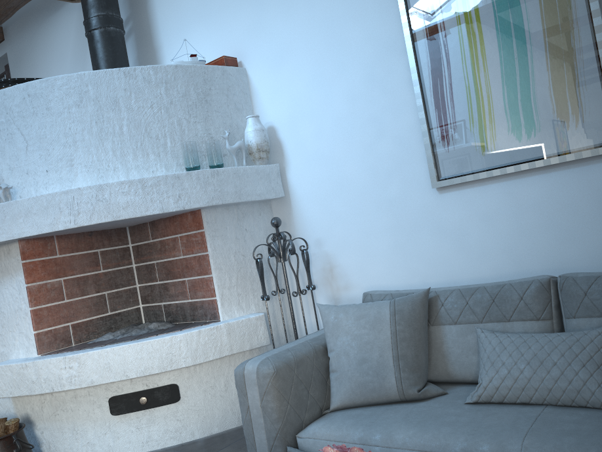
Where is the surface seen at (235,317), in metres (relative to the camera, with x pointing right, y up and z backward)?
(-0.42, -0.58, -3.70)

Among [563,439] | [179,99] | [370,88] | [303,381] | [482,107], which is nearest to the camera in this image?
[563,439]

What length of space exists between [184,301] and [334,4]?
6.92ft

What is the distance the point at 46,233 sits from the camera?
3.36m

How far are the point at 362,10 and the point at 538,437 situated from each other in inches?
99.3

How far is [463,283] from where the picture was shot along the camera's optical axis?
10.5ft

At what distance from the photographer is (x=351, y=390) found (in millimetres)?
2468

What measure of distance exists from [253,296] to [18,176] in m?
1.63

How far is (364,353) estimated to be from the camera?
2.49 m

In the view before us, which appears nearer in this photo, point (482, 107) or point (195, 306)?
point (482, 107)

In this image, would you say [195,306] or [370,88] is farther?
[195,306]

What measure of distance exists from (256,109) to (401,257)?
1458mm

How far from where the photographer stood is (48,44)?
523 cm

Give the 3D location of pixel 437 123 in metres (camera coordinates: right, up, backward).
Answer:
(0.75, 0.56, -3.17)

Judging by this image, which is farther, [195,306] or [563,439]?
[195,306]

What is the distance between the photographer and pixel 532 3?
2.80m

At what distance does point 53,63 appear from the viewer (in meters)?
5.20

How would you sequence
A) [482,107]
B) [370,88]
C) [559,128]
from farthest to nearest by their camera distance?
[370,88] → [482,107] → [559,128]

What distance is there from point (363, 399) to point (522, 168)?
4.59 feet

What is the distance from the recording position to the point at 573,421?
1924 mm

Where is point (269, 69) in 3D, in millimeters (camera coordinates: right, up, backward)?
(-209, 1049, -3903)

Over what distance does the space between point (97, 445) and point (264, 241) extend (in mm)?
1604

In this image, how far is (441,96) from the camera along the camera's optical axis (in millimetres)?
3140
